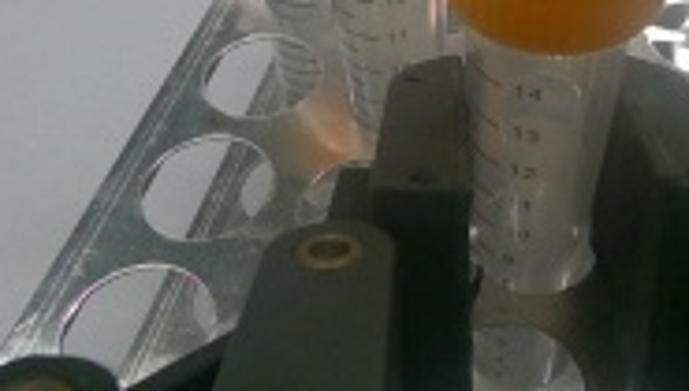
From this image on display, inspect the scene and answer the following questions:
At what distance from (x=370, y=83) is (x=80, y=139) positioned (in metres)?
0.142

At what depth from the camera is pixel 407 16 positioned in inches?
3.76

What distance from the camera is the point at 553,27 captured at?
6.1 centimetres

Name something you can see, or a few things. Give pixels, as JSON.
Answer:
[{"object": "metal rack", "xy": [188, 191]}]

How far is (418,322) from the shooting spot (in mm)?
82

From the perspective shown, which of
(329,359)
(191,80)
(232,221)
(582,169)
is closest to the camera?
(329,359)

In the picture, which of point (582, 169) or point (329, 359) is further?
point (582, 169)

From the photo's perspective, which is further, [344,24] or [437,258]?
[344,24]

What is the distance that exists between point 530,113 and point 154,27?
7.71 inches

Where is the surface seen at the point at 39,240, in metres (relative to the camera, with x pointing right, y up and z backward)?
(-0.072, -0.010, -0.209)

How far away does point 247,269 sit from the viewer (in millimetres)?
102

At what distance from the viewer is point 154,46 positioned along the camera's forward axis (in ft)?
0.813

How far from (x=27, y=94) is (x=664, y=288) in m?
0.204

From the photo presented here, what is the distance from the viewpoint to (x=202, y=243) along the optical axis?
4.44 inches

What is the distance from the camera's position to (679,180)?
2.84 inches

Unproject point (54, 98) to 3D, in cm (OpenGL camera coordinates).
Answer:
(-7.9, 2.7, -23.7)

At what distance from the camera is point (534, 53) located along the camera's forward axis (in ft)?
0.211

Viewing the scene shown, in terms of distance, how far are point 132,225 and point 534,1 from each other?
0.249 feet
